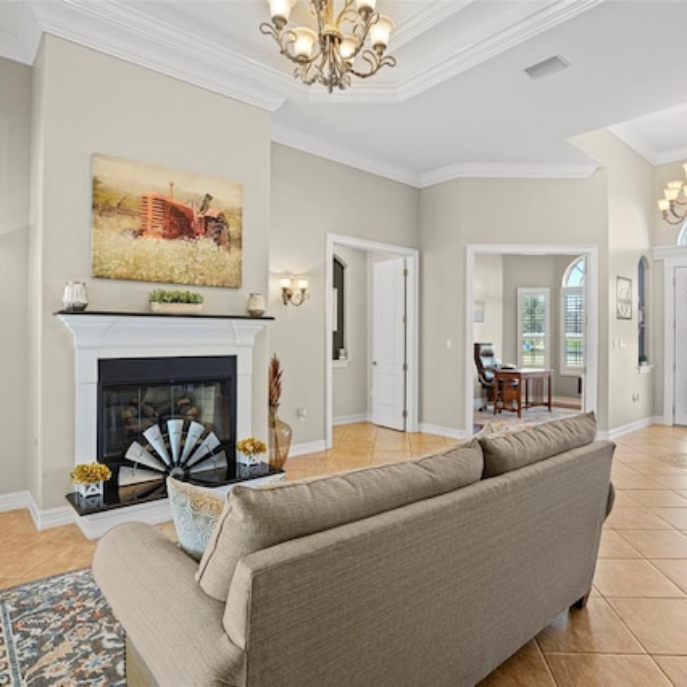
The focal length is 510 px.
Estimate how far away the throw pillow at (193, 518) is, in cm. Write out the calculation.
Edge pixels: (196, 485), (197, 559)
Real size: about 22.7 cm
Size in the image = sqrt((197 - 196)^2 + (559 - 485)^2) = 74 px
Depth = focal length * real size / size in the image = 510 * 22.7 / 74 = 156.4 cm
